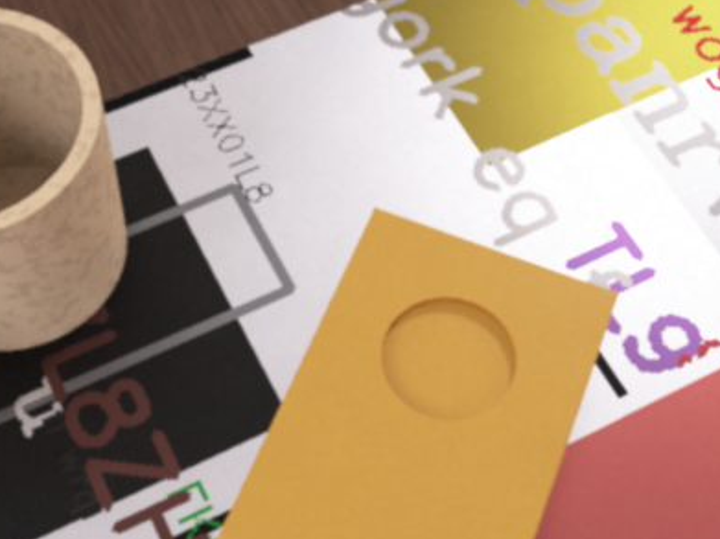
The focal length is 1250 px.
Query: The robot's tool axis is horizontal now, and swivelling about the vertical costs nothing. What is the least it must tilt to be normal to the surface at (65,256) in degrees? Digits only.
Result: 3
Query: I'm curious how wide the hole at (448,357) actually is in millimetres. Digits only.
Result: 37
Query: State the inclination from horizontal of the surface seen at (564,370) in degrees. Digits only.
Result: 0
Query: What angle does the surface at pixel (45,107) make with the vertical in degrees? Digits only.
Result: 3
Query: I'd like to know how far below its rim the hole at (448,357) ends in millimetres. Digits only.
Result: 3
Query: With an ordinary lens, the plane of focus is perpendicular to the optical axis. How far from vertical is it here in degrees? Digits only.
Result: 61
